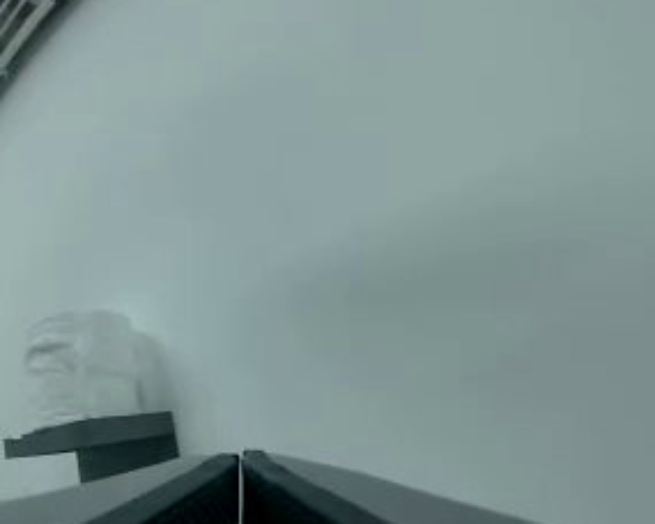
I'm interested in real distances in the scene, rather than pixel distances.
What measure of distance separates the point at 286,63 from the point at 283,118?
7.6 centimetres

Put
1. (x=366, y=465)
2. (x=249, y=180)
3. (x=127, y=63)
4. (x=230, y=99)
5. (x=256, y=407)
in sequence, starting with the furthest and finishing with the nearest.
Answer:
(x=127, y=63) > (x=230, y=99) > (x=249, y=180) > (x=256, y=407) > (x=366, y=465)

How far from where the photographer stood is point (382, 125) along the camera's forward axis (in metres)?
0.284

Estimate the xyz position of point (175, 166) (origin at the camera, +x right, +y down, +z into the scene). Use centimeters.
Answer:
(-16.9, -11.2, 36.3)

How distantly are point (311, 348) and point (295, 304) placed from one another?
0.119ft

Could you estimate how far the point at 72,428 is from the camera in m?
0.190

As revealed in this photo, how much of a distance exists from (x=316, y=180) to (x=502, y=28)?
0.214 metres

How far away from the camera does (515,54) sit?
0.852 ft

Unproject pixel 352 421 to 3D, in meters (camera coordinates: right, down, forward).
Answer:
(0.020, 0.109, 0.229)

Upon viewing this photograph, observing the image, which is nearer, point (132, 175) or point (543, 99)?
point (543, 99)

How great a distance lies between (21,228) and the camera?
49.6 cm

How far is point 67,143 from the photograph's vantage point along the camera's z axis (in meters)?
0.502

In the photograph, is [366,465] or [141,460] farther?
[141,460]

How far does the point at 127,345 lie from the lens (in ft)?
0.883

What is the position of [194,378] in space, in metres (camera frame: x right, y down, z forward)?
(-0.114, 0.103, 0.278)

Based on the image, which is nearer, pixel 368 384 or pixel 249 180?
pixel 368 384

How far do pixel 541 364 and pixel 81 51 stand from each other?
39.26 inches

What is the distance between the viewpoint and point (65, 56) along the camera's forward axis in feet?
2.203

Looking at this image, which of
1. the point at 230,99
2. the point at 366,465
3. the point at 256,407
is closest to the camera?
the point at 366,465

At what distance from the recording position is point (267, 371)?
25.9cm

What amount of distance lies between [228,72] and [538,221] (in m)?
0.355

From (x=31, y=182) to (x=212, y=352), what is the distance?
60.8cm

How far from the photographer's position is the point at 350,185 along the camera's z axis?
0.914 feet
